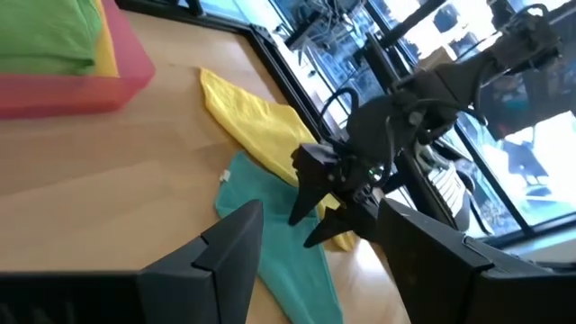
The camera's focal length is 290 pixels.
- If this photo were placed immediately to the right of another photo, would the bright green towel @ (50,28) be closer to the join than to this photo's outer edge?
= yes
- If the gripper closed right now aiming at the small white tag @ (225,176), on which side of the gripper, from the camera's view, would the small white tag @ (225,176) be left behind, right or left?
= left
